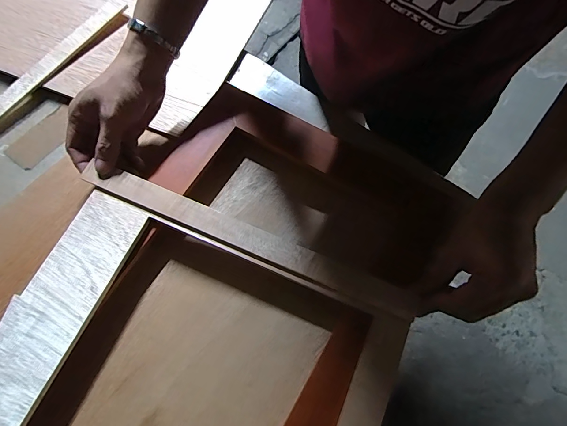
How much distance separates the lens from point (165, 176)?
38.3 cm

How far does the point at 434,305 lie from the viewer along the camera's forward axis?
312 mm

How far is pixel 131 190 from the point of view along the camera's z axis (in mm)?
362

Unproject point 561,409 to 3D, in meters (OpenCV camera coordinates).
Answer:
(0.816, 0.577, 1.012)

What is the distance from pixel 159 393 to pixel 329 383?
0.17 metres

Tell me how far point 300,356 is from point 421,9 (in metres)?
0.31

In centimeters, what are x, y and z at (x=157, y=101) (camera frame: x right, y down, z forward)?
(-14.3, -12.7, 39.1)

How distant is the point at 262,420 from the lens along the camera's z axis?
0.33m

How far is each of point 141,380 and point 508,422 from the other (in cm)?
114.0

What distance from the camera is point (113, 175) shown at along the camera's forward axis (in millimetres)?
368

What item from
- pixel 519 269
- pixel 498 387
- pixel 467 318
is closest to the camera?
pixel 519 269

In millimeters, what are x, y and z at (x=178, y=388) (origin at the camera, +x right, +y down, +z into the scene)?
(-104, 172, 338)

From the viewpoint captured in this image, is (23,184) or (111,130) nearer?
(111,130)

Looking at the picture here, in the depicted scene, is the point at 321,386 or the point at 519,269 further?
the point at 321,386

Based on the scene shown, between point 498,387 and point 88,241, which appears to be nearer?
point 88,241

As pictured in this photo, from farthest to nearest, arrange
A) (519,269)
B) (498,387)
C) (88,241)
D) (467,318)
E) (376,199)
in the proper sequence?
(498,387), (376,199), (88,241), (467,318), (519,269)

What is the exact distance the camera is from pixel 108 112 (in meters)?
0.34

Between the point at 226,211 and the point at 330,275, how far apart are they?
5.75 inches

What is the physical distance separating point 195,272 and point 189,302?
0.03 m

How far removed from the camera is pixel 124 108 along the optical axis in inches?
13.71

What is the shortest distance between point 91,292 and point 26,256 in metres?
0.12

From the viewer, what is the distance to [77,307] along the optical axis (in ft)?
1.06

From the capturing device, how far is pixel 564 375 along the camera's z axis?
103.5 centimetres
